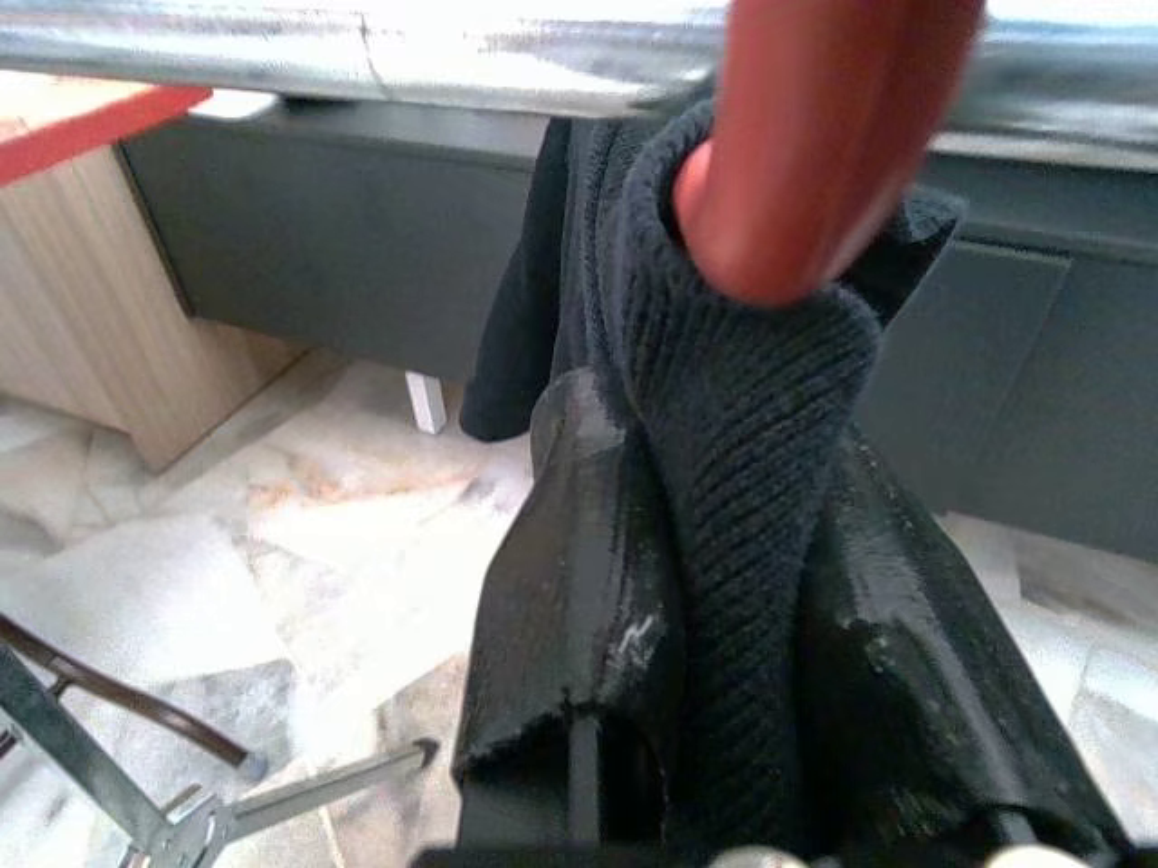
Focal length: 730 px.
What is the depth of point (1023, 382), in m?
0.689
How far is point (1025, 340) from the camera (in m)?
0.661
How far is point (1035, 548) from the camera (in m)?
1.027
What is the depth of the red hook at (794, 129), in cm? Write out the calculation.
Actual size ≈ 2.0 cm
Opposite edges: (715, 105), (916, 167)
Size in the image = √((916 − 715)² + (167 − 105)²) = 210 px
Distance from the camera = focal length × actual size ÷ size in the image = 730 × 2.0 ÷ 210 = 7.0 cm
